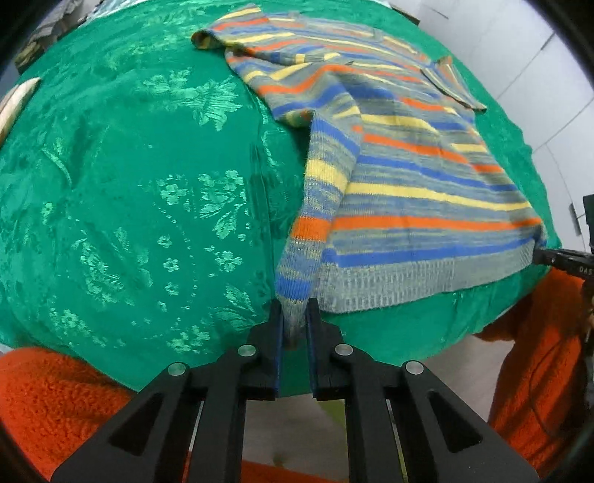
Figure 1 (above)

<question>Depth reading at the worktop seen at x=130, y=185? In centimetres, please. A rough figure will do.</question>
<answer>~14 cm</answer>
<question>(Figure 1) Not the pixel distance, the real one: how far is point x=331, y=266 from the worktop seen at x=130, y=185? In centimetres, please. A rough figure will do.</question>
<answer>~16 cm</answer>
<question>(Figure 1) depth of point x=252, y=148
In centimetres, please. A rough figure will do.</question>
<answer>~16 cm</answer>
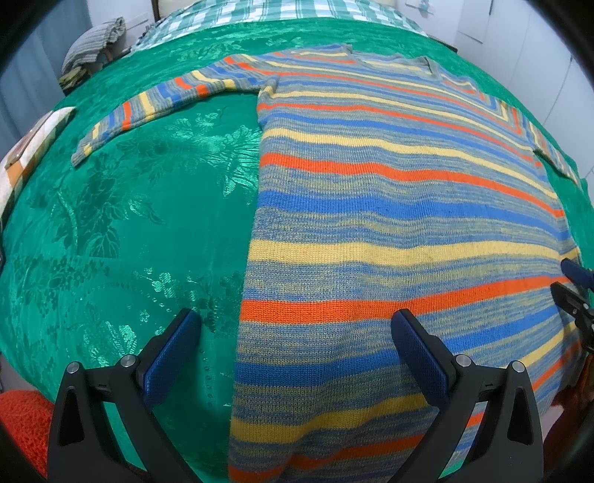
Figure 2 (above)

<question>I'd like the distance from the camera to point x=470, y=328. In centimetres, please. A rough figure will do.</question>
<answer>~9 cm</answer>
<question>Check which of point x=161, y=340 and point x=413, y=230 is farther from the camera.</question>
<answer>point x=413, y=230</answer>
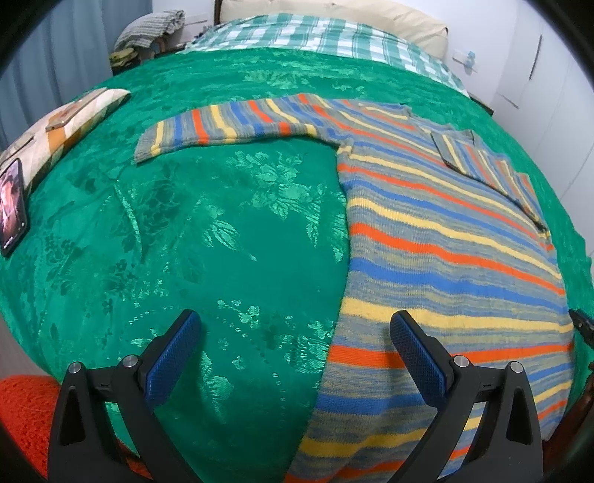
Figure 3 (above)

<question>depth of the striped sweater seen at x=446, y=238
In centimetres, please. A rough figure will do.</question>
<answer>~16 cm</answer>
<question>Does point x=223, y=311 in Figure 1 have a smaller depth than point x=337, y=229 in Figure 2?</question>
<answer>no</answer>
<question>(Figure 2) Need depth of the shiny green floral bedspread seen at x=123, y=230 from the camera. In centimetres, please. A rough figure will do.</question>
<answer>~12 cm</answer>
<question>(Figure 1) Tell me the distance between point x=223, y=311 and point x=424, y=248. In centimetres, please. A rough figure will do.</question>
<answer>~14 cm</answer>
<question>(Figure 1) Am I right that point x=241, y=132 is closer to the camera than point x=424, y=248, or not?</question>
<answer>no</answer>
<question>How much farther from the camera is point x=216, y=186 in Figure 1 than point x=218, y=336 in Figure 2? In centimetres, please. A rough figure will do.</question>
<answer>5 cm</answer>
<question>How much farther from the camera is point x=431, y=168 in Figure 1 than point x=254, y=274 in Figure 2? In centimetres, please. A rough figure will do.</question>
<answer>6 cm</answer>
